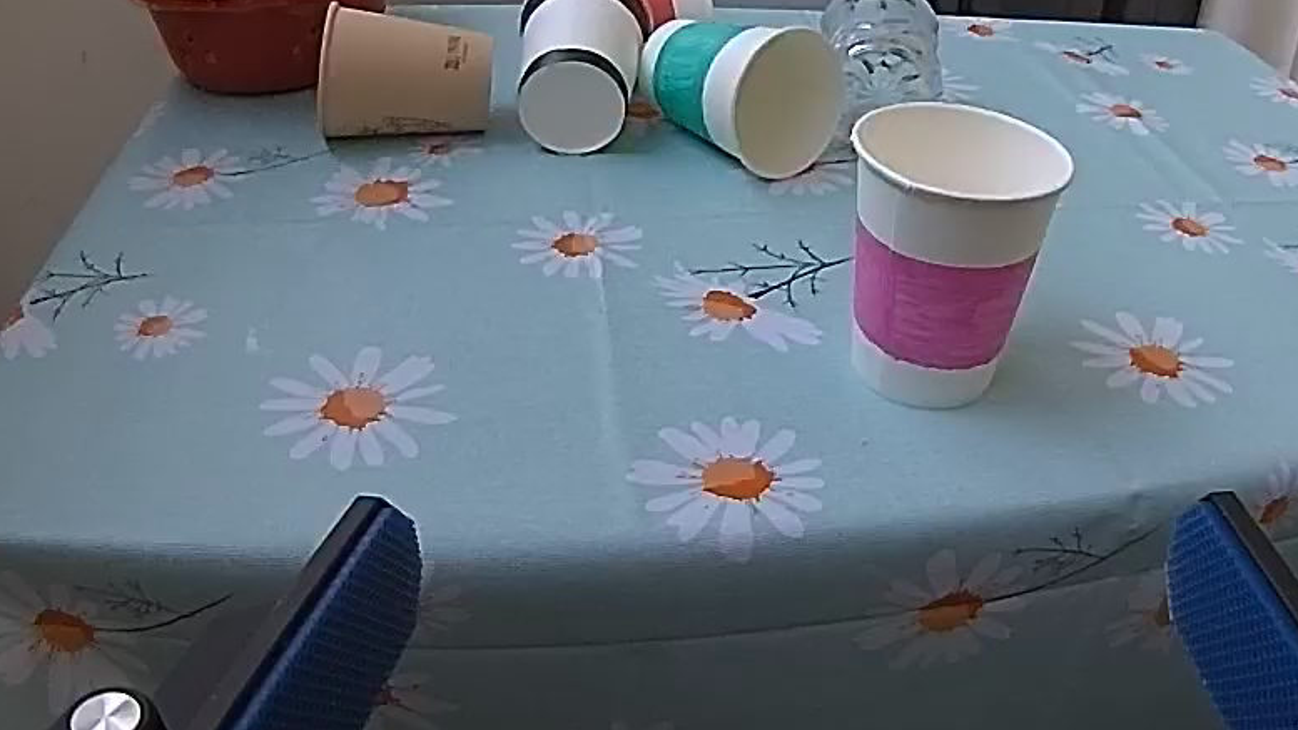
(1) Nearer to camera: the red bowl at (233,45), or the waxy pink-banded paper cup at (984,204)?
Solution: The waxy pink-banded paper cup
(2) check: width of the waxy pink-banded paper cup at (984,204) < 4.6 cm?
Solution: No
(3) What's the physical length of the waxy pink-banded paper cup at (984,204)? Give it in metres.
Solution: 0.105 m
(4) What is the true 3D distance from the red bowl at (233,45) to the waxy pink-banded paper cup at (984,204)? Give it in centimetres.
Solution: 41.8 cm
